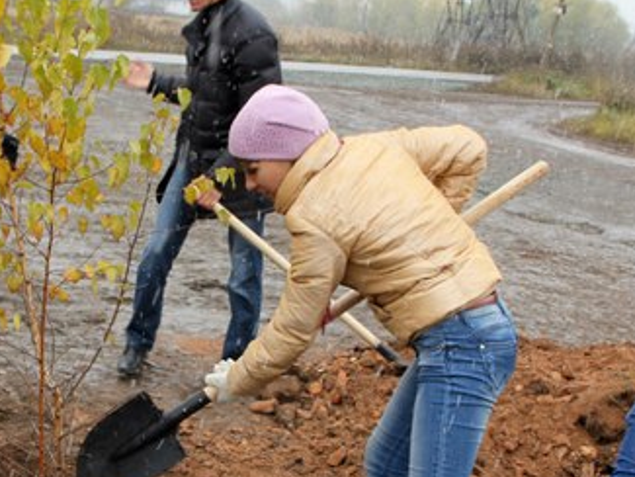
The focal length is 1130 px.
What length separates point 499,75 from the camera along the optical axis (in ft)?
126

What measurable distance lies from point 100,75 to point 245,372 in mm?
941

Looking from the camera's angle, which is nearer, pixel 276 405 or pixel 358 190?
pixel 358 190

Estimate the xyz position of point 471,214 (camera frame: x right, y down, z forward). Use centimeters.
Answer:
(48, -7, 356)

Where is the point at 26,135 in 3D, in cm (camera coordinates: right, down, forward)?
(-85, -30, 328)

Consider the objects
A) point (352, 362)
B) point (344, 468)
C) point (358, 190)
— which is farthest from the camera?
point (352, 362)

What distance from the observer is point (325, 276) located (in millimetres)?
2916

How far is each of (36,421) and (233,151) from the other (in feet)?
7.26

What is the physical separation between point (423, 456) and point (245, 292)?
241 cm

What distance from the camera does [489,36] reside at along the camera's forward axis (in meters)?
46.3

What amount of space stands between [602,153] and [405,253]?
17136 millimetres

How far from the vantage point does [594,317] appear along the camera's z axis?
7.81m

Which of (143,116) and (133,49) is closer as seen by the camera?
(143,116)

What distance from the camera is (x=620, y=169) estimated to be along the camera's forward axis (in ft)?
56.9

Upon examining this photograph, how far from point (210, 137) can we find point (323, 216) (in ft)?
7.61

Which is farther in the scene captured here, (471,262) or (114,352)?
(114,352)

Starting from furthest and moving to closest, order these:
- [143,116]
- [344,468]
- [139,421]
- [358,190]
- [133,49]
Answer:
[133,49] → [143,116] → [344,468] → [139,421] → [358,190]

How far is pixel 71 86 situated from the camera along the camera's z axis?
128 inches

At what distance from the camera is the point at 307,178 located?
3.03 m

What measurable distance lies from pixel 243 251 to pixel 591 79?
32.0 meters

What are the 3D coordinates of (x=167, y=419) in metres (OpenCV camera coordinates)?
(-0.48, 0.58, 3.59)

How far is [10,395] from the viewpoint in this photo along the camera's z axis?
16.1ft

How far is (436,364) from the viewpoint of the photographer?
9.97 ft
